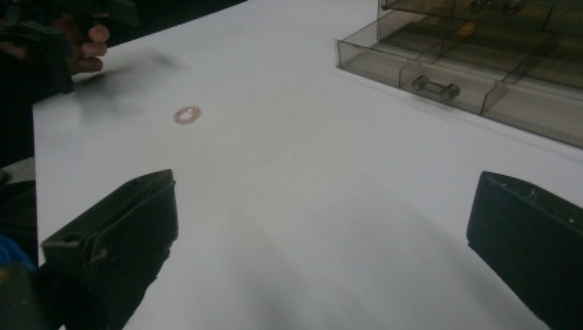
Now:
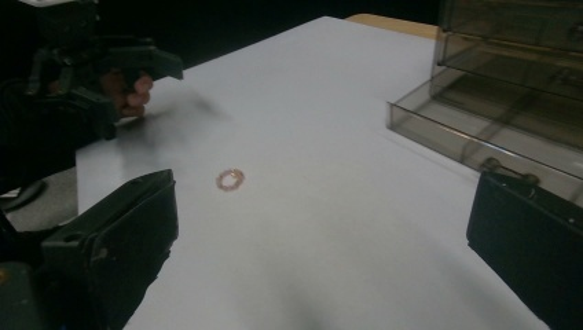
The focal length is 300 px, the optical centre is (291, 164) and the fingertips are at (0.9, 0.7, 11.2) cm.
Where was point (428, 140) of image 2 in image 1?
[372, 74]
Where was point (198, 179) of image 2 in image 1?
[156, 117]
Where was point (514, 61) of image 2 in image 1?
out of view
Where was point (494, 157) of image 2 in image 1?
[424, 75]
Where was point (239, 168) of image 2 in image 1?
[196, 105]
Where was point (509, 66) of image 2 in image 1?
[440, 0]
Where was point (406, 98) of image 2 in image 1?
[353, 35]
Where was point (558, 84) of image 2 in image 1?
[478, 10]
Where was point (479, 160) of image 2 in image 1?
[412, 80]
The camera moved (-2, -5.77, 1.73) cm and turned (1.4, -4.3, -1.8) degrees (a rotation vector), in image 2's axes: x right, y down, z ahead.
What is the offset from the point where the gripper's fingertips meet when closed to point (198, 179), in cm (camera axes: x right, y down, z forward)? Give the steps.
In image 1: (156, 117)
Lens distortion: small
With the camera's turn undone = (156, 117) rotated by (-1.4, 4.3, 1.8) degrees = (184, 122)
Shift in y = 122 − 179 = -57 px
Pixels from centre = 122 − 164 = -42 px
Depth = (focal length × move down − pixels from centre × move ahead) / shift = (300 × (-5.77) − (-42) × 1.73) / (-57) = (-1731 − (-72.66)) / (-57) = -1658.34 / (-57) = 29.1 cm
Right of the camera = (x − centre x) × depth / focal length = (198 − 291) × 29.1 / 300 = -9.0 cm
Down from the camera = (y − centre y) × depth / focal length = (179 − 164) × 29.1 / 300 = 1.5 cm
From the fingertips = (right, down, depth) − fingertips = (-9.0, 1.5, 29.1) − (0.9, 0.7, 11.2) = (-9.9, 0.8, 17.9) cm
Is that point where the fingertips would close? no
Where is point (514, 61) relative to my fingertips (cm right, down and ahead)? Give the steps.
In image 1: out of view, so can't triangulate
Estimated depth ≈ 24.1 cm
Right of the camera ≈ 18.2 cm
Down from the camera ≈ -8.4 cm
From the fingertips = (right, down, depth) − fingertips = (18.2, -8.4, 24.1) − (0.9, 0.7, 11.2) = (17.3, -9.1, 12.9) cm
Is that point where the fingertips would close? no
